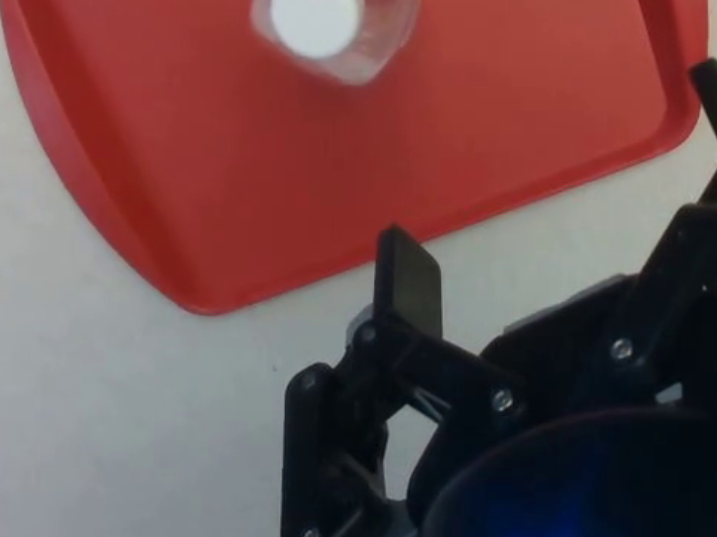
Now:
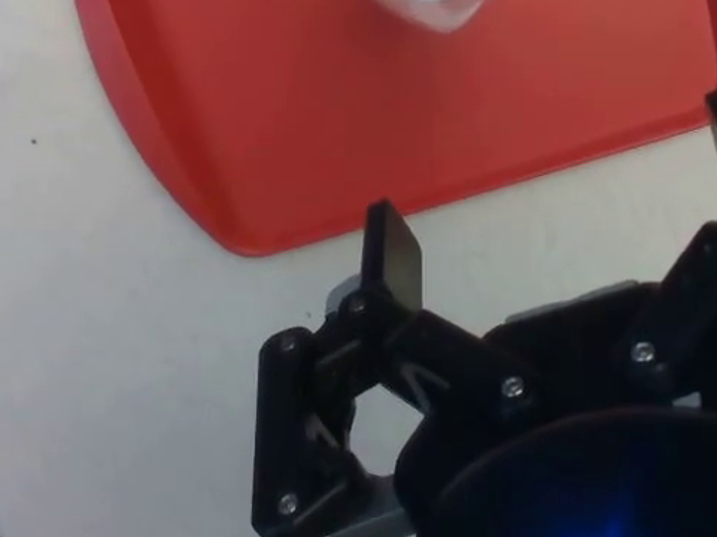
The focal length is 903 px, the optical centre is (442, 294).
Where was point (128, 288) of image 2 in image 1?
[95, 355]
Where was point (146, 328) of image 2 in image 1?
[116, 394]
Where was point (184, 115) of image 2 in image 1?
[133, 180]
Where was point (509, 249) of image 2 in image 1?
[474, 289]
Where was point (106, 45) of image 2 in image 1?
[47, 117]
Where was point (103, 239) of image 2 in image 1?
[65, 308]
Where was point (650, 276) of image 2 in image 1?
hidden
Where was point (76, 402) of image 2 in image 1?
[53, 472]
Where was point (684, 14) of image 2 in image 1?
[628, 40]
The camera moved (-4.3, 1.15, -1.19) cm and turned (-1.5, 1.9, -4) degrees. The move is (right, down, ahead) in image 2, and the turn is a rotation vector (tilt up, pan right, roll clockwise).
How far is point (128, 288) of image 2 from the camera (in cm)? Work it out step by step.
In image 1: (95, 355)
Lens distortion: small
Without the rotation = (95, 355) rotated by (1.5, -1.9, 4) degrees = (58, 306)
Parallax in x = 58 − 128 = -70 px
Pixels from centre = 58 − 442 = -384 px
Depth = (focal length × move right − pixels from centre × move ahead) ÷ parallax = (903 × (-4.3) − (-384) × (-1.19)) ÷ (-70) = (-3882.9 − 456.96) ÷ (-70) = -4339.86 ÷ (-70) = 62.0 cm
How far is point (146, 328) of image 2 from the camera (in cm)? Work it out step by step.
In image 1: (116, 394)
Lens distortion: small
Without the rotation = (116, 394) rotated by (1.5, -1.9, 4) degrees = (77, 347)
Parallax in x = 77 − 146 = -69 px
Pixels from centre = 77 − 442 = -365 px
Depth = (focal length × move right − pixels from centre × move ahead) ÷ parallax = (903 × (-4.3) − (-365) × (-1.19)) ÷ (-69) = (-3882.9 − 434.35) ÷ (-69) = -4317.25 ÷ (-69) = 62.6 cm
